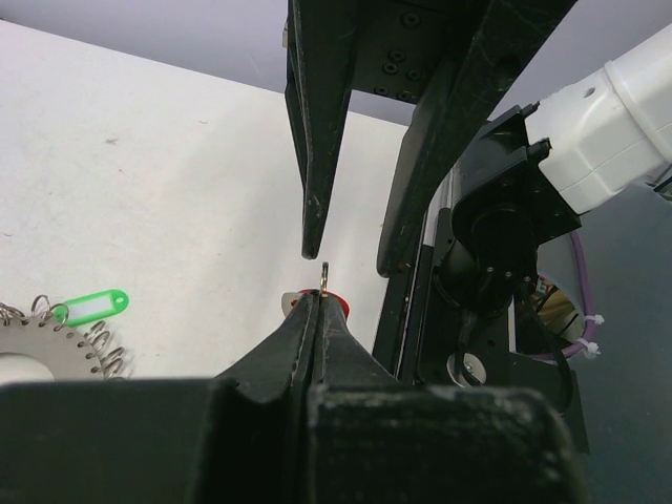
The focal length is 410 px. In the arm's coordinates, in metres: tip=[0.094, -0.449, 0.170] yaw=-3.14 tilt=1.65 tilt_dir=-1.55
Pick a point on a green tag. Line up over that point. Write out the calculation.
Green tag: at (101, 305)
Where the gripper would land: (289, 449)
Error right in the picture: about -0.148 m
Error up in the picture: about 0.089 m
Picture right, in the arm's axes = (cos(yaw), sin(yaw)) = (cos(-3.14), sin(-3.14)) = (-1.000, -0.002)
Picture up, in the arm's axes = (-sin(yaw), cos(yaw)) = (0.002, -1.000)
Move = error right * picture right + error up * picture up = -0.148 * (-1.000, -0.002) + 0.089 * (0.002, -1.000) = (0.148, -0.089) m
New position = tip + move = (0.094, -0.449) + (0.148, -0.089) = (0.242, -0.538) m
Distance to move = sqrt(0.148^2 + (-0.089)^2) = 0.173 m
Lined up already (within 0.02 m)? 0.173 >= 0.02, so no
